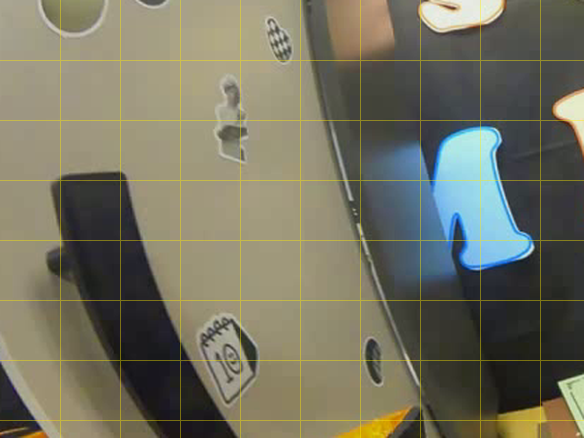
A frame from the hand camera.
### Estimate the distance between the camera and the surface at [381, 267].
40.2 cm

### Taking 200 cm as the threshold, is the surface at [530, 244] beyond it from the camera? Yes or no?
no

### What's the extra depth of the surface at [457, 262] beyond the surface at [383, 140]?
31.6 cm

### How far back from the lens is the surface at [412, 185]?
56.3 cm

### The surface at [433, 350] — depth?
43.8 cm

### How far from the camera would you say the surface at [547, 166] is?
74.2 cm

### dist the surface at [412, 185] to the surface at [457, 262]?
33.0 cm

